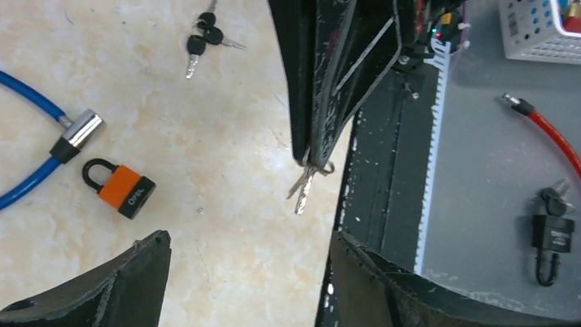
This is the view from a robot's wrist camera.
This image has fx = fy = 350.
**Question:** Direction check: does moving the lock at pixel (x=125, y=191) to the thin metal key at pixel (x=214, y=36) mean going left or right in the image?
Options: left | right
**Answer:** right

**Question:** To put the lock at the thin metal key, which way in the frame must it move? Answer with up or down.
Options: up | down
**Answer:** up

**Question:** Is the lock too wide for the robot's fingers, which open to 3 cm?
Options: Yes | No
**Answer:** Yes

